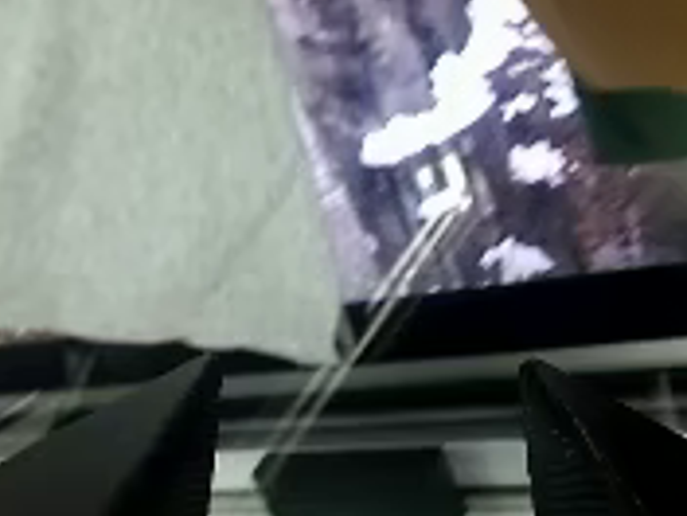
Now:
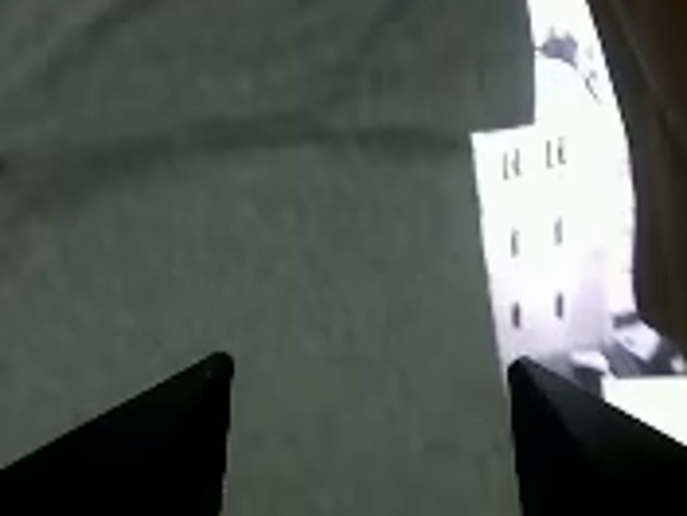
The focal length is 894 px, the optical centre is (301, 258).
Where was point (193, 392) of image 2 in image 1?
on the gripper
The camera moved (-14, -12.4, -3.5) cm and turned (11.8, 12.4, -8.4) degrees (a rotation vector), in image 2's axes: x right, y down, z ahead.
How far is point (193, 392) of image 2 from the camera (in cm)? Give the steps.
In image 1: it moves with the camera, so can't triangulate
Depth by eye ≈ 15.4 cm
